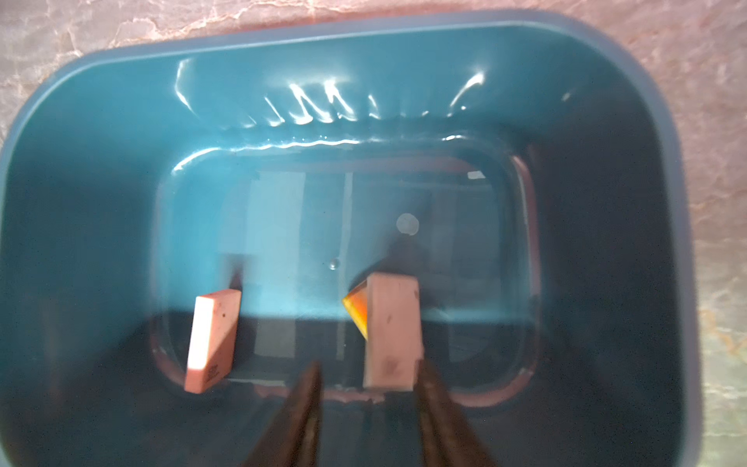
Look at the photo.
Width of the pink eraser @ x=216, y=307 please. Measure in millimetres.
23mm.
